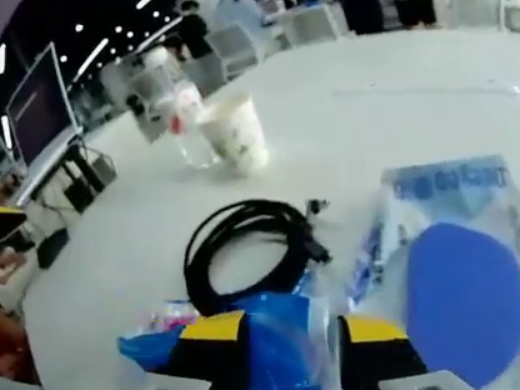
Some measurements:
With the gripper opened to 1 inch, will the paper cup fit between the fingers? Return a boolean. false
